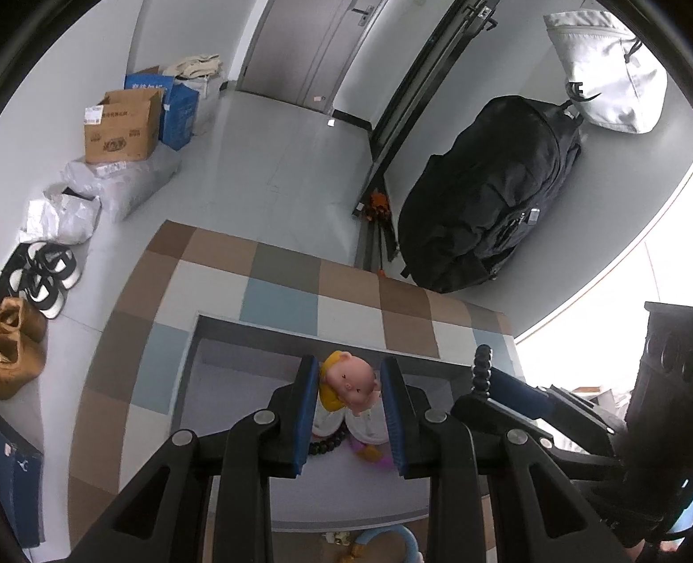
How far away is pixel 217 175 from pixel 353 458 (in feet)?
3.655

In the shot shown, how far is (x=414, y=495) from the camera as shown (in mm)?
151

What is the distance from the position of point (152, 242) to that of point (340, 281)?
0.183 m

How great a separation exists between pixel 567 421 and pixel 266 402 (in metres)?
0.197

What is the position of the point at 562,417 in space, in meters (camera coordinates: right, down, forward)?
(0.135, 0.081, 0.114)

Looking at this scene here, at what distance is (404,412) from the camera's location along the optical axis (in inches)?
3.05

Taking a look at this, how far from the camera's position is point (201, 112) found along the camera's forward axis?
1007 millimetres

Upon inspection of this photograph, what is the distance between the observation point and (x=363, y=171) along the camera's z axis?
1.510m

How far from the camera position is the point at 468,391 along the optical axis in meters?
0.168

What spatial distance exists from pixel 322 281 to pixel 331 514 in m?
0.195

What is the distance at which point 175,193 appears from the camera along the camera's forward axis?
0.813 metres

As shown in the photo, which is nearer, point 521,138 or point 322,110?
point 521,138

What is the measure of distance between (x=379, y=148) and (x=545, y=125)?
1636 mm

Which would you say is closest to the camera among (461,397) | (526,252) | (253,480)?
(253,480)

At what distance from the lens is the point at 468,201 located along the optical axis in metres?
0.419

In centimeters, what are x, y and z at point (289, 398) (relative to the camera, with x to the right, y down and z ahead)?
(-1.9, 4.0, 8.6)

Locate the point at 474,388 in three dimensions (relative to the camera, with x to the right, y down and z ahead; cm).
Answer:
(6.1, 5.0, 11.2)

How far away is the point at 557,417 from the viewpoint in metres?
0.116

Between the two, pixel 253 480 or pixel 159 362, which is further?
pixel 159 362

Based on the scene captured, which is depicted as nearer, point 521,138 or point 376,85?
point 521,138

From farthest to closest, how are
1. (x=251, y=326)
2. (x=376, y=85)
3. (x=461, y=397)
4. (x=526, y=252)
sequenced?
1. (x=376, y=85)
2. (x=526, y=252)
3. (x=251, y=326)
4. (x=461, y=397)

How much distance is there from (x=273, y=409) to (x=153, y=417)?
110mm

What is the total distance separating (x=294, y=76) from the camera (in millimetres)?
1764
